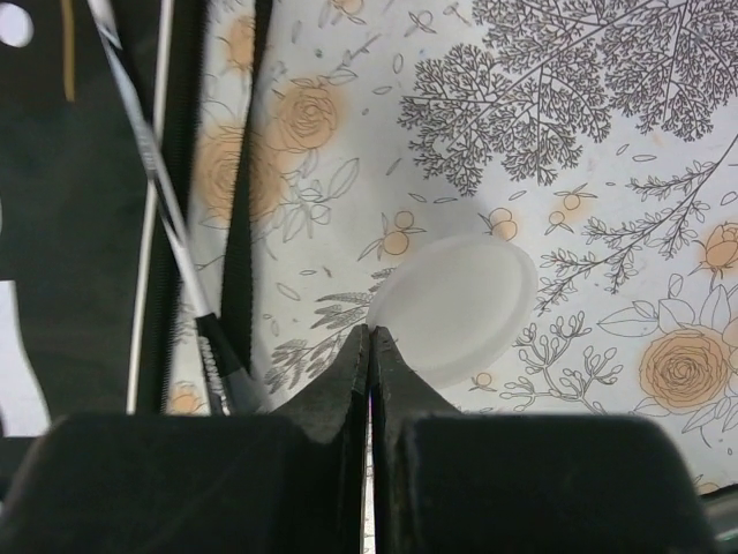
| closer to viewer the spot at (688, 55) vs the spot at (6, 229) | the spot at (688, 55) |
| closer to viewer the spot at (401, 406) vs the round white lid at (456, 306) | the spot at (401, 406) |
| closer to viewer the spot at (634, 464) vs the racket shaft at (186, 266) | the spot at (634, 464) |
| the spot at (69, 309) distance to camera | 8.3 inches |
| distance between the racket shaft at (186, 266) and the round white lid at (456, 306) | 4.7 inches |
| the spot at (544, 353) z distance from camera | 8.1 inches |
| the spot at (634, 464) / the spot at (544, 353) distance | 7.3 inches |
